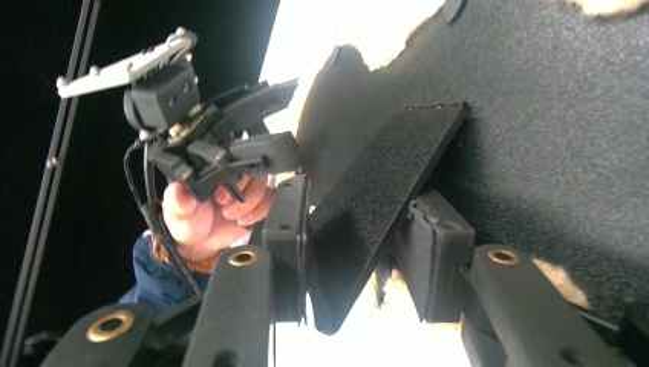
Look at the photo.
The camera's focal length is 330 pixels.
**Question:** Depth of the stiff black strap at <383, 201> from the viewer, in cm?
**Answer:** 9.5 cm

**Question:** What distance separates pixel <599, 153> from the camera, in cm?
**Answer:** 9.1 cm

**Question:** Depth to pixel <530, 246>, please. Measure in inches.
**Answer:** 3.2 in

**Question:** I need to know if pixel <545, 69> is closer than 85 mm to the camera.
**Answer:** No

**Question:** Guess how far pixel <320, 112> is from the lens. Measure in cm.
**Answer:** 26.2 cm

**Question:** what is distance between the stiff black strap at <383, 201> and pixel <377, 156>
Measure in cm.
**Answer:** 3.5 cm

